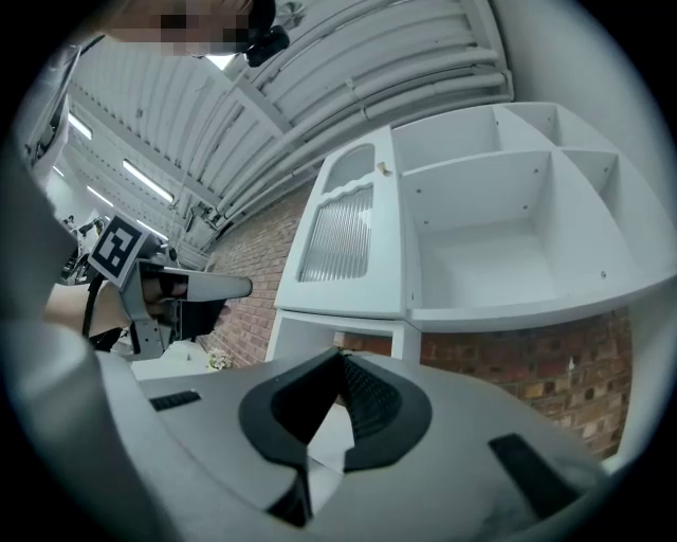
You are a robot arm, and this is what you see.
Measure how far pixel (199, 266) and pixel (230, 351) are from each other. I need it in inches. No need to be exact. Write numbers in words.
one hundred three inches

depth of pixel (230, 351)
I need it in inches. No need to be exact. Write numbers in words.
thirty-eight inches

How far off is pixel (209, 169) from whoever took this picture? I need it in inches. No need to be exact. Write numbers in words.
sixty-eight inches

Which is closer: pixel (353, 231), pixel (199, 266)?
pixel (353, 231)

